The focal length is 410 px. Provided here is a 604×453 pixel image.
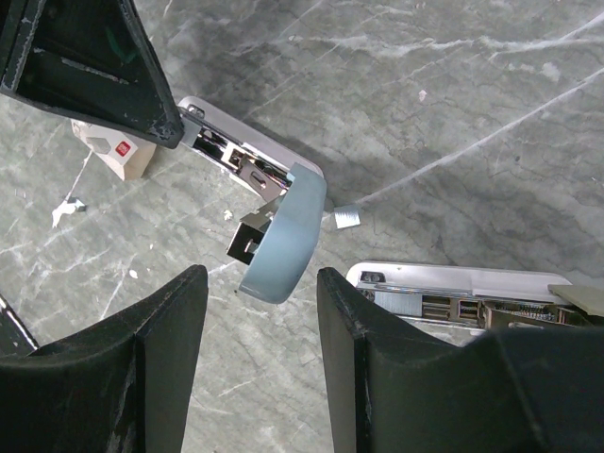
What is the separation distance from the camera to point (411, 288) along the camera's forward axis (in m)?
0.198

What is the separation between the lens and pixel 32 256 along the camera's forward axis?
33.4 centimetres

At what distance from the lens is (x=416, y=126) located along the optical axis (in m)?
0.210

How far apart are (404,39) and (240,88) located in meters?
0.096

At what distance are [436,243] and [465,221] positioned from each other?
1.8cm

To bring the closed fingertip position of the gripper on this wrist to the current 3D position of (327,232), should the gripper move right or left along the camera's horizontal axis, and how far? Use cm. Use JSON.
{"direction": "right", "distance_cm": 2.9}

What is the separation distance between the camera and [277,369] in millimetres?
260

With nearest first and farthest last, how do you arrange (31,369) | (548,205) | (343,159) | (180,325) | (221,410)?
(31,369), (180,325), (548,205), (343,159), (221,410)

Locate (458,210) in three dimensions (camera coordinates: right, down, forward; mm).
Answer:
(78, -8, 209)

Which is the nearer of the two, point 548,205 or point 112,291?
point 548,205

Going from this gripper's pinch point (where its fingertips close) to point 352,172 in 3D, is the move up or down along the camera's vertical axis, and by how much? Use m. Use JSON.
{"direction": "up", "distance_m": 0.048}

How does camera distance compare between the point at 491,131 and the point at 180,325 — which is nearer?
the point at 180,325

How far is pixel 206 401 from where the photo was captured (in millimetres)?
285

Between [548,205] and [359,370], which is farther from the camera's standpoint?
[548,205]

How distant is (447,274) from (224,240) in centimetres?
13.5

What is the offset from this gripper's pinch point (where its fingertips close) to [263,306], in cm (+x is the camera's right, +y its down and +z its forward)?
(-0.9, 3.2, 10.9)

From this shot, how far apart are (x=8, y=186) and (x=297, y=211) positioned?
317mm

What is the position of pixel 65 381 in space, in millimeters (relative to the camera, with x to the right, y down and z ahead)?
(-30, 19, 49)

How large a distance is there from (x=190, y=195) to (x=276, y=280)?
0.152 m

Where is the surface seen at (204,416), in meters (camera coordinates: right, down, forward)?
(-0.070, 0.135, 0.288)

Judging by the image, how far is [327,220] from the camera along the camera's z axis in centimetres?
23.5

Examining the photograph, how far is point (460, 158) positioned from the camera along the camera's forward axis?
205mm

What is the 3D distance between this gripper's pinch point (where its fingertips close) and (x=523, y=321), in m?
0.108

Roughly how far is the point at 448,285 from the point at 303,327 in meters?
0.091

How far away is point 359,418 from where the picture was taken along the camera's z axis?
7.5cm

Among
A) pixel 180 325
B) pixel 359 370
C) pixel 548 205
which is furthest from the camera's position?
pixel 548 205

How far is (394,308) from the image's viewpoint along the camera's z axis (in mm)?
198
